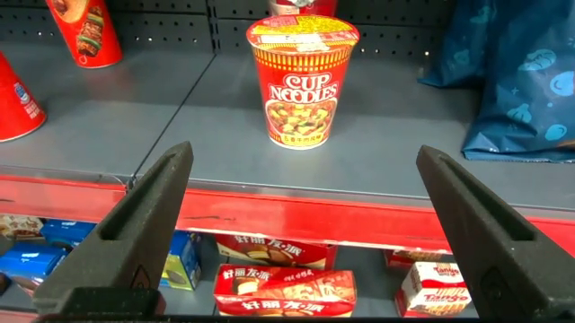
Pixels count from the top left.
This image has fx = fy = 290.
Question: For the log: distance between point x=274, y=109 and point x=465, y=90 in cm? A rough figure will do.
Answer: 29cm

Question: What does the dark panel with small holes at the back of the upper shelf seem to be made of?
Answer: Perforated metal

Question: Depth of point x=202, y=60 minus depth of the blue bag seen at x=517, y=81 in cm? A rough figure will do.
Answer: 19cm

Question: Quick sanity check: point x=309, y=271 more than 20cm out from the camera?
Answer: yes

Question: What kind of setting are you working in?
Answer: You are in front of store-style shelving stocked with packaged food.

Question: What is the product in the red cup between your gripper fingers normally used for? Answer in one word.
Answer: Eating

